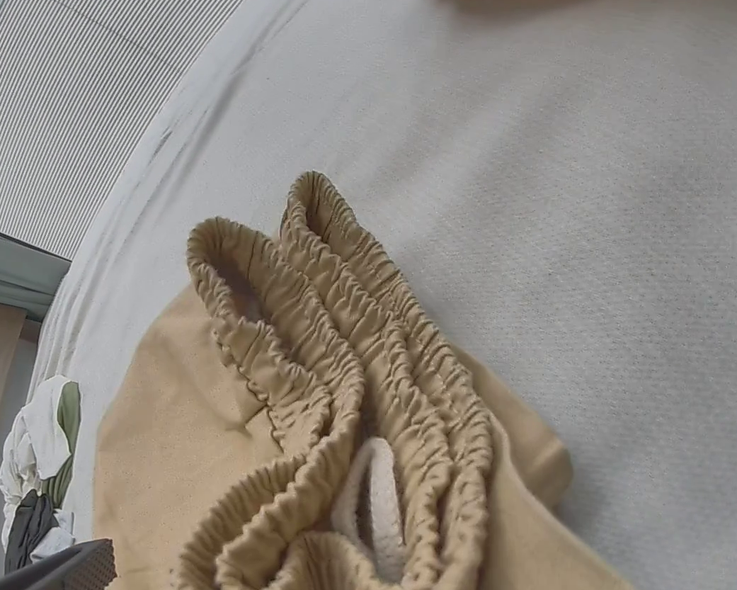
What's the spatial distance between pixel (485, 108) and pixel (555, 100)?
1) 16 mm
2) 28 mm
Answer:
2)
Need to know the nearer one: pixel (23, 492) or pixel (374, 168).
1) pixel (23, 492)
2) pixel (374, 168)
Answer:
2)
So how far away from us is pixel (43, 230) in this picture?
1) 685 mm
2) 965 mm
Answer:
2)
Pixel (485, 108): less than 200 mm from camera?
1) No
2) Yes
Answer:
2)
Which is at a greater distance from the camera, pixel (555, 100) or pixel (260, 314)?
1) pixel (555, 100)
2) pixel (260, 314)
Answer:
1)
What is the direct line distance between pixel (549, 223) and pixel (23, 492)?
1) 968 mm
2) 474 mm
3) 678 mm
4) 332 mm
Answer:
3)
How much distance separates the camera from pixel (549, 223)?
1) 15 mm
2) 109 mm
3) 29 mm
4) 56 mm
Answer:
2)
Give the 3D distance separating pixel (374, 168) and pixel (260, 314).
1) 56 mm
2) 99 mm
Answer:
2)
